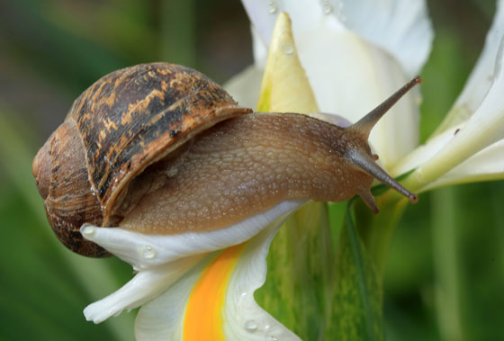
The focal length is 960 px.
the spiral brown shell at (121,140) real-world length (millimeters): 30
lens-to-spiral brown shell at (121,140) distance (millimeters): 137
